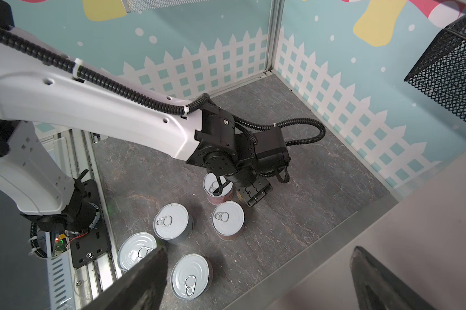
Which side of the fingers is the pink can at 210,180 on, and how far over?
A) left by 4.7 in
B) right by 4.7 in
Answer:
A
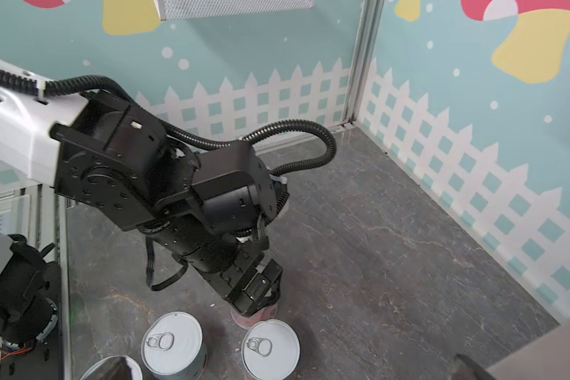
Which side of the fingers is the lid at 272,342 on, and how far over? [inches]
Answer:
Left by 0.7 in
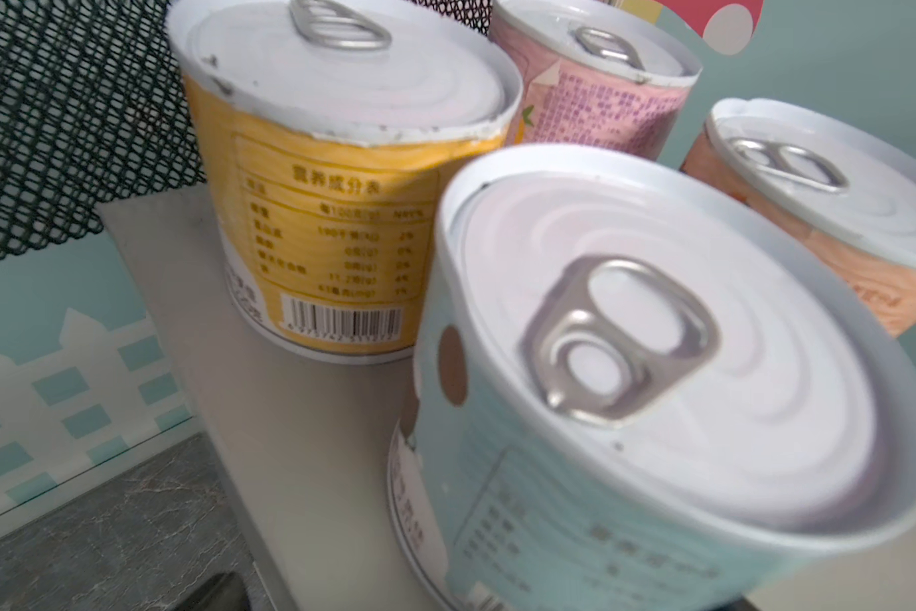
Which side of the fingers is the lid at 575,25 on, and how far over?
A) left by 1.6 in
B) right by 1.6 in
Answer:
B
